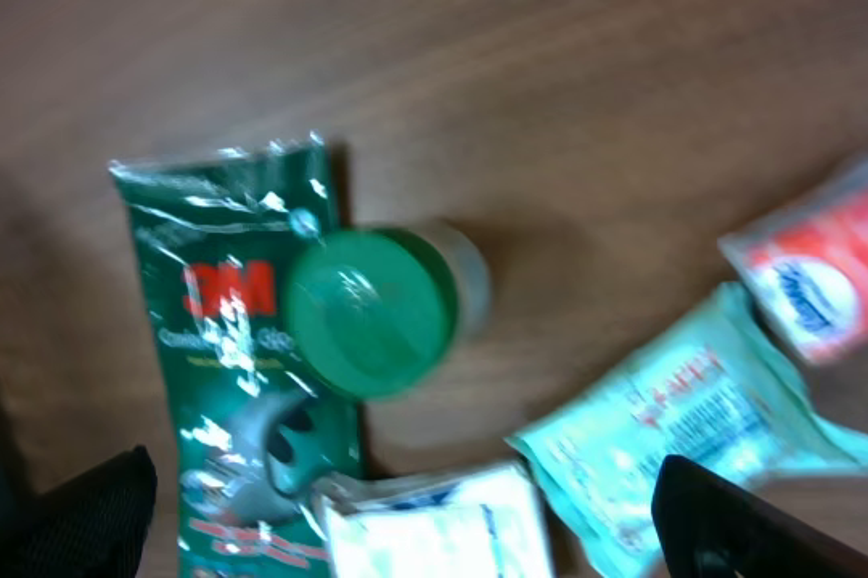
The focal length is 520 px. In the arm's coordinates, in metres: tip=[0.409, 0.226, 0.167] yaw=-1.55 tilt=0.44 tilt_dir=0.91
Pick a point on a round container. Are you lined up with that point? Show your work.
Round container: pixel (388, 288)
Going straight down, the gripper lands at: (528, 306)
Offset right in the picture: about -0.041 m
Offset up in the picture: about 0.020 m
Picture right, in the arm's axes = (cos(yaw), sin(yaw)) = (cos(-1.55), sin(-1.55)) = (0.021, -1.000)
Picture up, in the arm's axes = (-sin(yaw), cos(yaw)) = (1.000, 0.021)
Move = offset right * picture right + offset up * picture up = -0.041 * (0.021, -1.000) + 0.020 * (1.000, 0.021) = (0.019, 0.041) m
New position = tip + move = (0.409, 0.226) + (0.019, 0.041) = (0.428, 0.267) m
Distance to move = sqrt(0.019^2 + 0.041^2) = 0.045 m
Lined up (within 0.02 m)? 0.045 >= 0.02, so no
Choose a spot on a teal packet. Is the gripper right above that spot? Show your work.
Teal packet: pixel (703, 398)
Going straight down, the gripper lands at: (528, 306)
Offset right in the picture: about 0.073 m
Offset up in the picture: about -0.027 m
Picture right, in the arm's axes = (cos(yaw), sin(yaw)) = (cos(-1.55), sin(-1.55)) = (0.021, -1.000)
Picture up, in the arm's axes = (-sin(yaw), cos(yaw)) = (1.000, 0.021)
Move = offset right * picture right + offset up * picture up = 0.073 * (0.021, -1.000) + (-0.027) * (1.000, 0.021) = (-0.025, -0.074) m
New position = tip + move = (0.409, 0.226) + (-0.025, -0.074) = (0.384, 0.152) m
Distance to move = sqrt((-0.025)^2 + (-0.074)^2) = 0.078 m
Lined up (within 0.02 m)? 0.078 >= 0.02, so no
